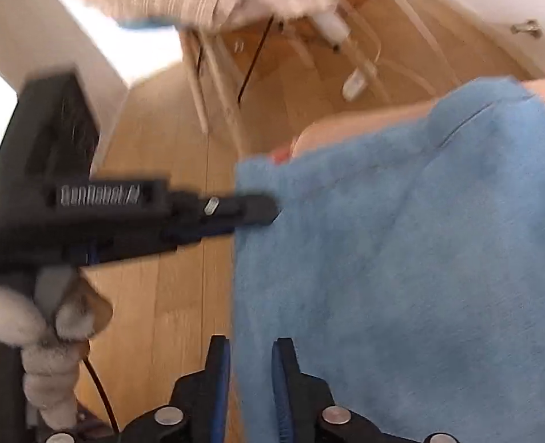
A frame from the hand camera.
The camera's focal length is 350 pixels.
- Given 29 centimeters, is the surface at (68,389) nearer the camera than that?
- yes
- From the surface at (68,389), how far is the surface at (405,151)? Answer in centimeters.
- roughly 24.5 centimeters
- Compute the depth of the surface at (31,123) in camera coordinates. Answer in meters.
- The surface at (31,123) sits about 0.140 meters away.
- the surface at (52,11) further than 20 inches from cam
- yes
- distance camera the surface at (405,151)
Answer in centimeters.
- 21.1 centimeters, roughly.
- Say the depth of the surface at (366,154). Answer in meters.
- I'd say 0.219 meters.
